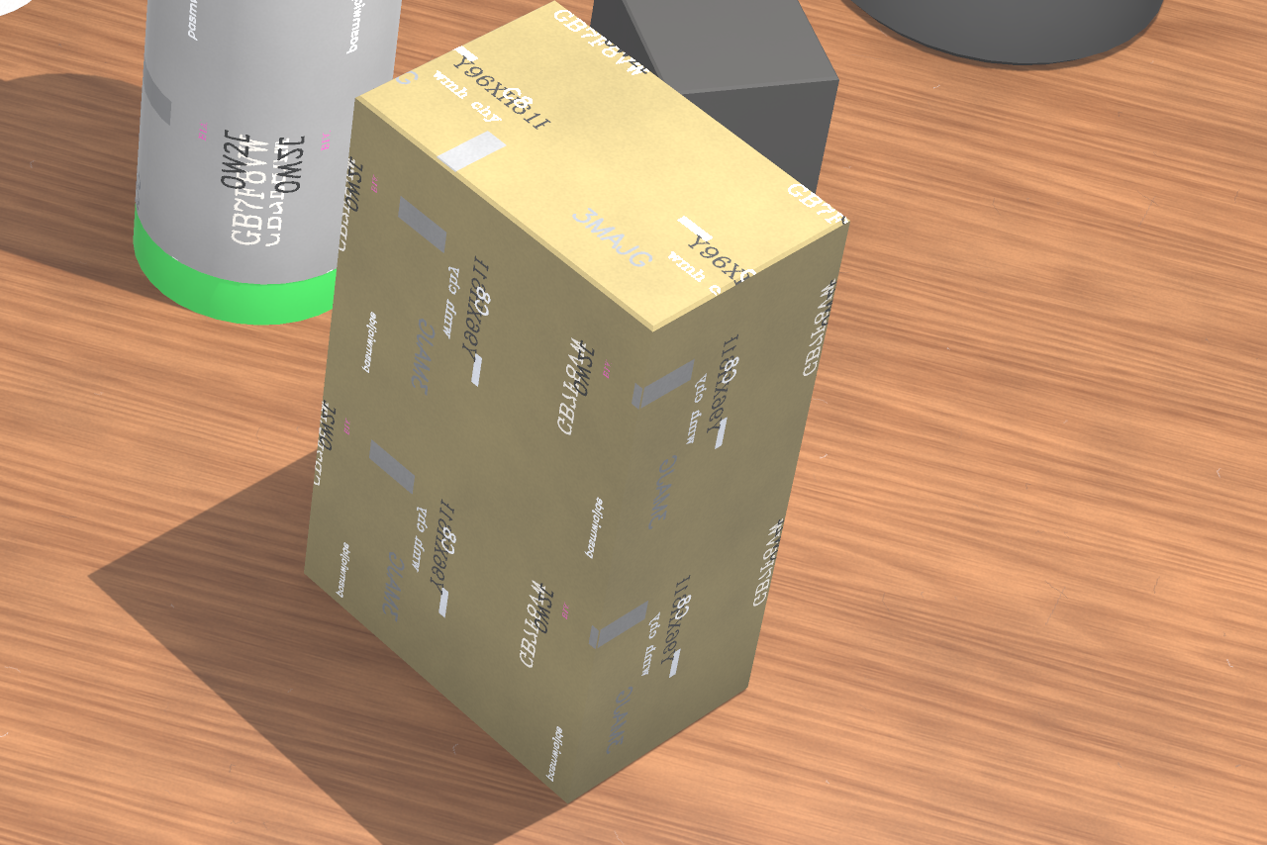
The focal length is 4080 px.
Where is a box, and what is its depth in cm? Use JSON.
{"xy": [564, 392], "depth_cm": 92.5}
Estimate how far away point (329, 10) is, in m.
1.04
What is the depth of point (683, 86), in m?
1.10
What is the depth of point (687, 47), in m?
1.11
